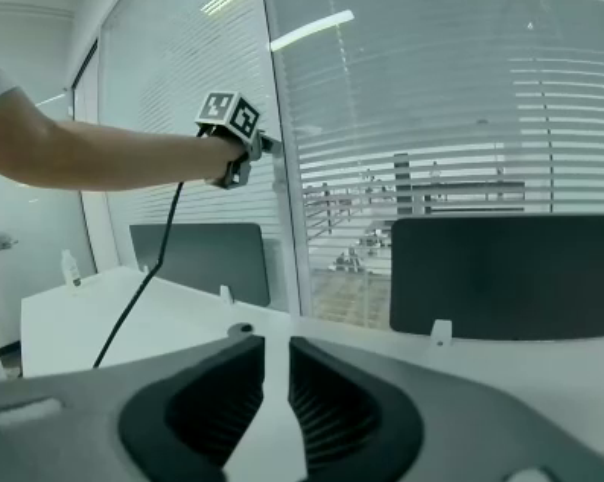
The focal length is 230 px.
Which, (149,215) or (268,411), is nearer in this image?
(268,411)

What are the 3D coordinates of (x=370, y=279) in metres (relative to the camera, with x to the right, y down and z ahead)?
(0.145, 0.081, 0.483)

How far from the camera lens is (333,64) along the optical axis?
405 mm

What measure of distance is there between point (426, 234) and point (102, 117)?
1.563m

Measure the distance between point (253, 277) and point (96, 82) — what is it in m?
1.543

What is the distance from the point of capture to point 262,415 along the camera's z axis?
0.306m

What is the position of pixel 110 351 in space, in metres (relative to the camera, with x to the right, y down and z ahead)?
(-0.454, 0.282, 0.420)

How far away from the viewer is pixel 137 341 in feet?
1.549

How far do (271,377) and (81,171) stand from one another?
0.426 meters

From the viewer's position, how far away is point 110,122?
85.5 cm

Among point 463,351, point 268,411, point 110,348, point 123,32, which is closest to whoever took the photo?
point 268,411

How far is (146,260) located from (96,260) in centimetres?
121.9

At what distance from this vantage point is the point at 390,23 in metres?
0.330

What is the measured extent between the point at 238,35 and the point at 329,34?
0.857 ft

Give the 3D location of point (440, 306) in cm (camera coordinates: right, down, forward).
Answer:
(25.8, 12.3, 39.7)

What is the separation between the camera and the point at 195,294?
725 mm

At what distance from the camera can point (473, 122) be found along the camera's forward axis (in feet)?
1.077

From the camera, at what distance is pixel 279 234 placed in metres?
0.552

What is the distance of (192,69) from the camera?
0.551 metres

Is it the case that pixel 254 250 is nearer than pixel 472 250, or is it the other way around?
pixel 472 250

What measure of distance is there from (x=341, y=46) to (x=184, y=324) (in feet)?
2.515

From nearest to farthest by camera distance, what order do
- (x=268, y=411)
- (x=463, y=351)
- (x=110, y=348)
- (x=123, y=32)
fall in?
(x=268, y=411), (x=463, y=351), (x=110, y=348), (x=123, y=32)

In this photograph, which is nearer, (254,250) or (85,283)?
(254,250)
